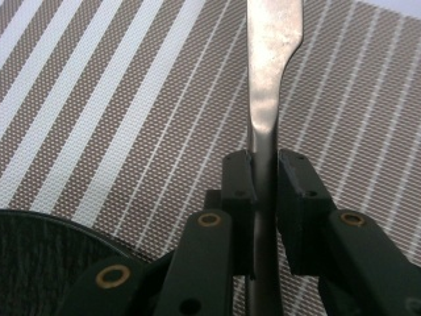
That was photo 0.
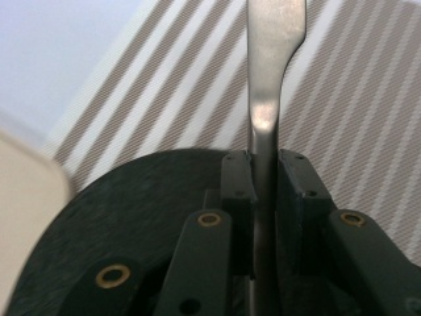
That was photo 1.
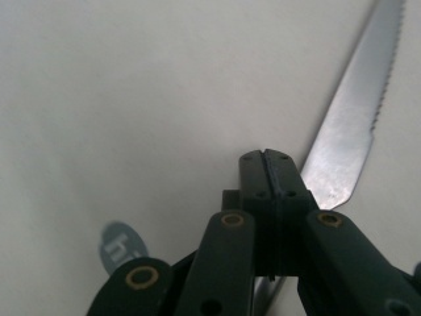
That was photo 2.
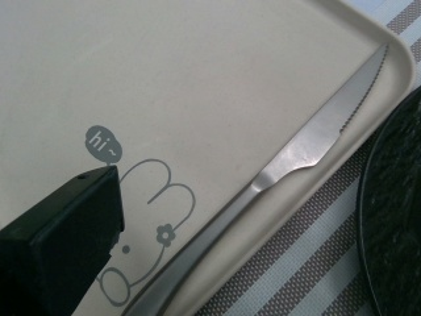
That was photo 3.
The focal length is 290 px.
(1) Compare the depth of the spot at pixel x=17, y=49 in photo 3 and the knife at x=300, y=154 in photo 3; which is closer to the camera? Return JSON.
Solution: {"value": "knife at x=300, y=154 in photo 3"}
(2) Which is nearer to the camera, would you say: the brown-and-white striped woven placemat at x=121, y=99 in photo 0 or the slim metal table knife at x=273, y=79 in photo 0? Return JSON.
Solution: {"value": "slim metal table knife"}
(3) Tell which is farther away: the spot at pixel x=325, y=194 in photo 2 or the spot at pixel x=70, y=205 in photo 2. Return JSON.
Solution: {"value": "spot at pixel x=70, y=205 in photo 2"}
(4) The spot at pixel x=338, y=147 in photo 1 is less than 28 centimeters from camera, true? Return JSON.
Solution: {"value": true}
